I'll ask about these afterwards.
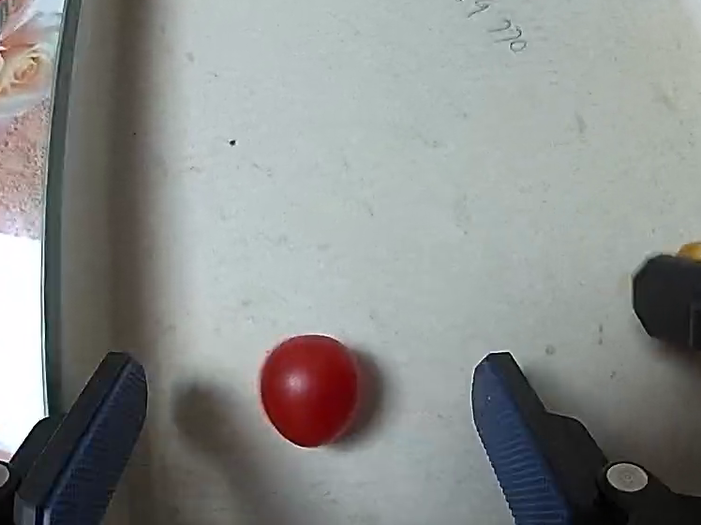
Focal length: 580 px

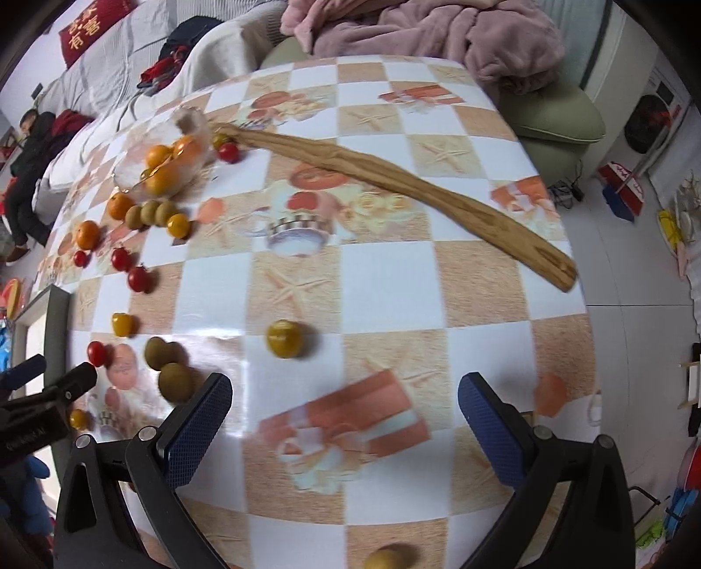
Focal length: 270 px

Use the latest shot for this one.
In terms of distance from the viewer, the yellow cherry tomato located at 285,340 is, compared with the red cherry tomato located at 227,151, closer.
